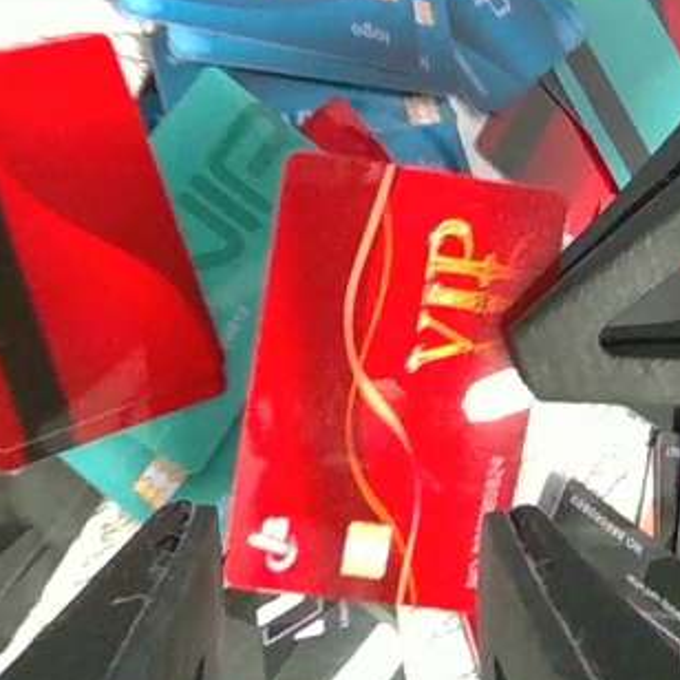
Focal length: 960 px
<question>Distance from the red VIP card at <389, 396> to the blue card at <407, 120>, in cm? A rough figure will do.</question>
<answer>Roughly 11 centimeters</answer>
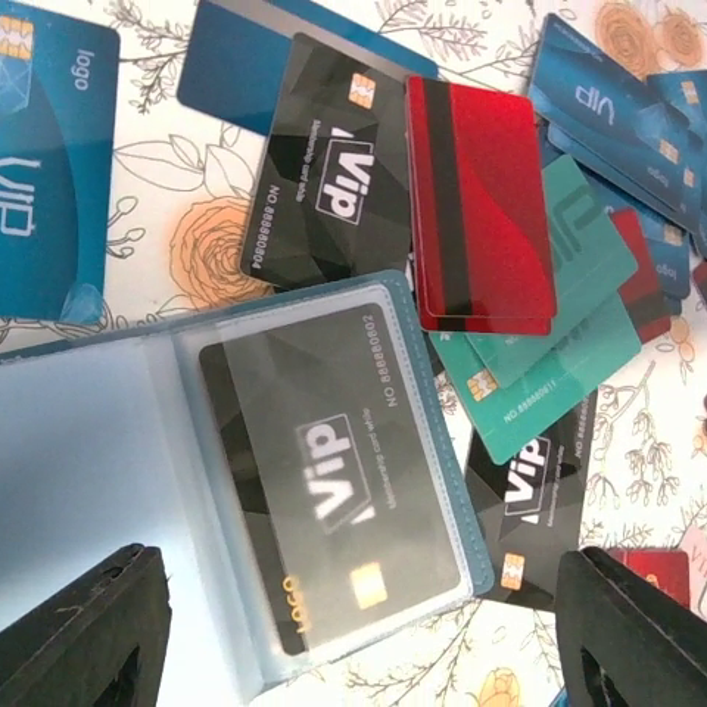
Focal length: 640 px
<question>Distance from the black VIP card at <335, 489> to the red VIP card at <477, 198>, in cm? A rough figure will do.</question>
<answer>Roughly 11 centimeters</answer>
